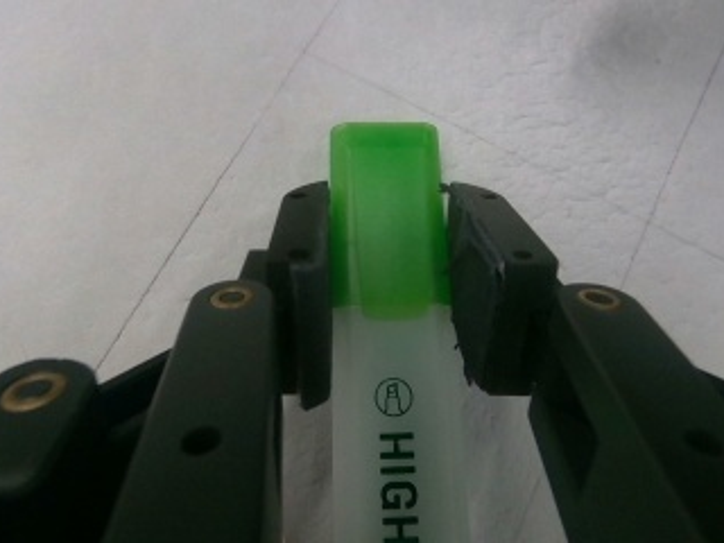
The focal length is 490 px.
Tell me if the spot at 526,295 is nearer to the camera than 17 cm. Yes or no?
yes

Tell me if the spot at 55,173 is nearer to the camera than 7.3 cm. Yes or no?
no

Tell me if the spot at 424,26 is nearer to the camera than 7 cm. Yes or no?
no

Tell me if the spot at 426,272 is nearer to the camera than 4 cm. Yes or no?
no

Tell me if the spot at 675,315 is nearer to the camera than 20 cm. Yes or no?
yes

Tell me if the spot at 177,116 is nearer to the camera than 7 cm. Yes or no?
no

